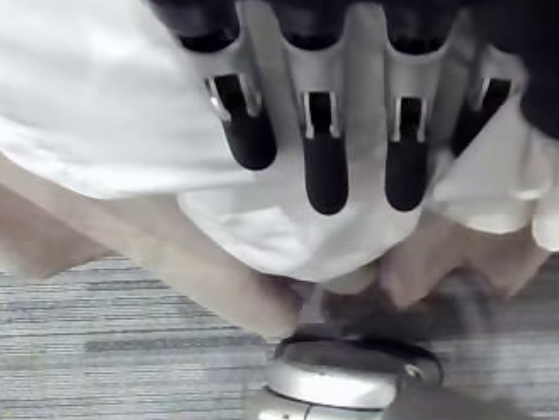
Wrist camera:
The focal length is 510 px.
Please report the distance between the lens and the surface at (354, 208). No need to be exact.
It's about 19 centimetres away.
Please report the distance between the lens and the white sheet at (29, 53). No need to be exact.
It's about 15 centimetres away.
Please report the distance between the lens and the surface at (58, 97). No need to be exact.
It's about 16 centimetres away.
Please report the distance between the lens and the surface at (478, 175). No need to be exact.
It's about 17 centimetres away.
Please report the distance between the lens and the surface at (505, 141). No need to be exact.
It's about 15 centimetres away.
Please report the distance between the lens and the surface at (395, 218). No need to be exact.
It's about 19 centimetres away.
